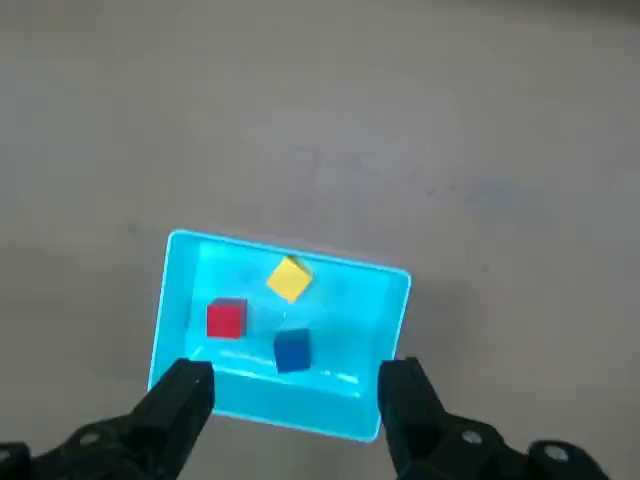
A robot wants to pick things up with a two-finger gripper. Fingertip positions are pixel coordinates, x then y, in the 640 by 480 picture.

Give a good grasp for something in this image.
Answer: [[205, 309], [253, 323]]

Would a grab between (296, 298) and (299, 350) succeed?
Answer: No

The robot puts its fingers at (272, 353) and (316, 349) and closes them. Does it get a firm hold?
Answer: Yes

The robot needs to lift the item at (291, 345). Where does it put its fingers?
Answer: [[271, 350], [316, 348]]

